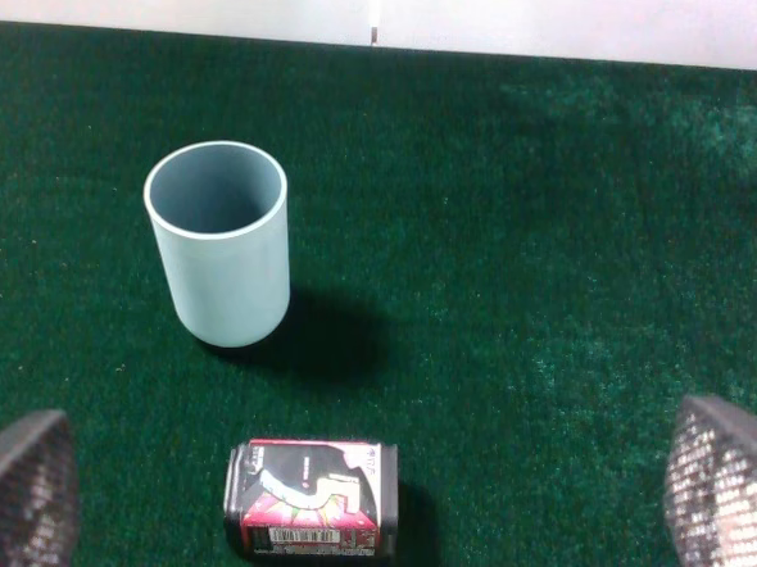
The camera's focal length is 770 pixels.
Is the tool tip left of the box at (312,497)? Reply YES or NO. NO
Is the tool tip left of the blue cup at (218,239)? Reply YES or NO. NO
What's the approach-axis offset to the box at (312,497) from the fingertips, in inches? ~7.2 inches
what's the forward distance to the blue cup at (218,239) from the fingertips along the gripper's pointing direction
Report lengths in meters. ~0.247 meters
